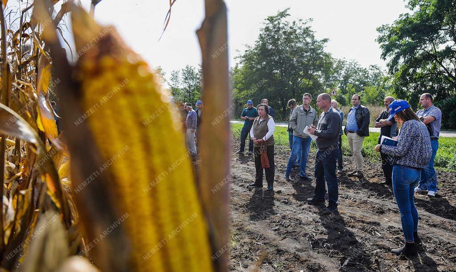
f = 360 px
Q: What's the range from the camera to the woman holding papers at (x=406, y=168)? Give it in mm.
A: roughly 4349 millimeters
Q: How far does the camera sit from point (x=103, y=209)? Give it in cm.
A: roughly 164.2 centimeters
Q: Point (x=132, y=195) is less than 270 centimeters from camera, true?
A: yes
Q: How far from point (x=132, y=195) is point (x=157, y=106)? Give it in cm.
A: roughly 42.1 centimeters
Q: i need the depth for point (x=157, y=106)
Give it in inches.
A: roughly 64.5 inches
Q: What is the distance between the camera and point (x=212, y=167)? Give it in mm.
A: roughly 1703 millimeters
